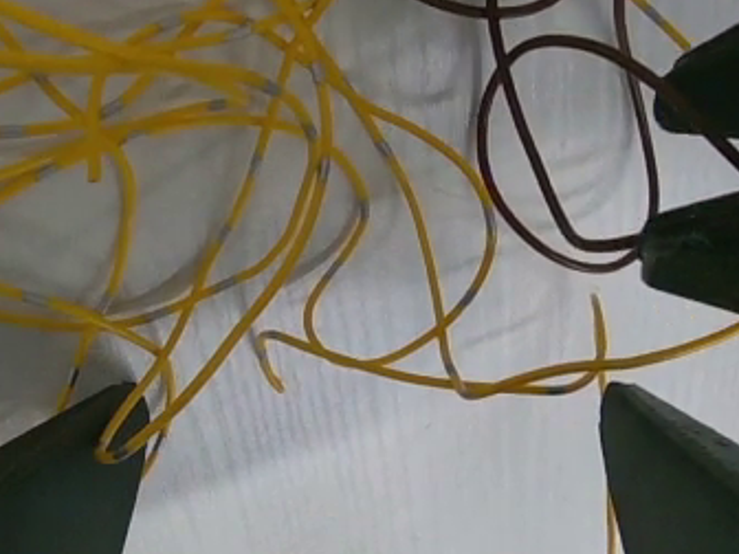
Of the surface at 572,462 and the surface at 34,242, which one is farther from the camera?
The surface at 572,462.
With the surface at 25,82 as zero, what's the depth of the surface at 170,322?
28 mm.
i need the depth for the surface at 108,53
119 mm.
What's the as-the-crow-flies distance from the surface at 34,242 to the surface at 170,322?
26 mm.
When you look at this picture and think about how far things are from the camera, which would you say is nearer, the surface at 434,245 or the surface at 214,113?
The surface at 214,113.
Using depth, how far is the surface at 572,462 from the surface at 108,53?
147 mm.
